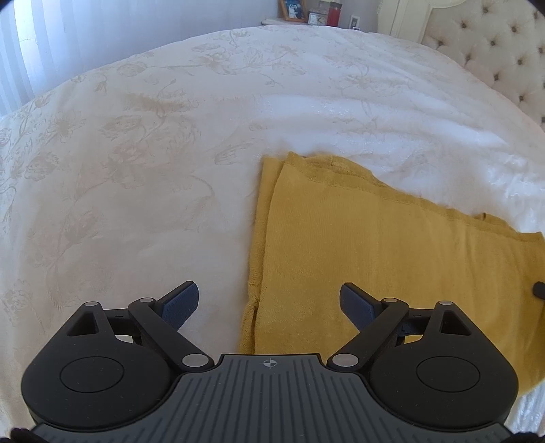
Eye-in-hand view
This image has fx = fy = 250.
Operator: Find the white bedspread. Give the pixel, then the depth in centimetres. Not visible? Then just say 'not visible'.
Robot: (x=136, y=170), 24.1cm
